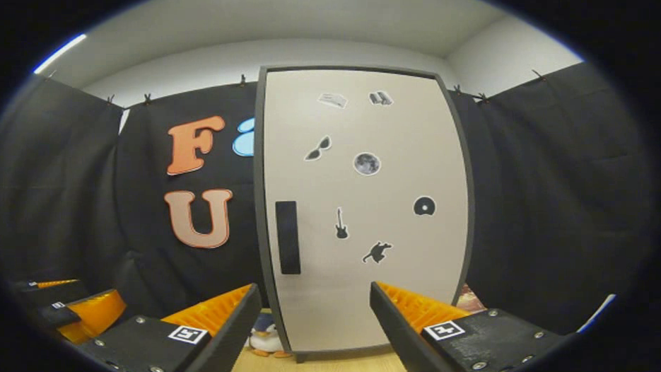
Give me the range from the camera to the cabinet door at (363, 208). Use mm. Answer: 365 millimetres.
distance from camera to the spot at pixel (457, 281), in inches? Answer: 14.6 inches.
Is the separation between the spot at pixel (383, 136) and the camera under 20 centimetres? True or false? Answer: False.
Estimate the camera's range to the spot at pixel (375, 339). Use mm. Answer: 373 millimetres.
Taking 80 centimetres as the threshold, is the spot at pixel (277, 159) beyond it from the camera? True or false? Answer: False.
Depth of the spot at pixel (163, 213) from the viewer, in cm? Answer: 82.0 centimetres.
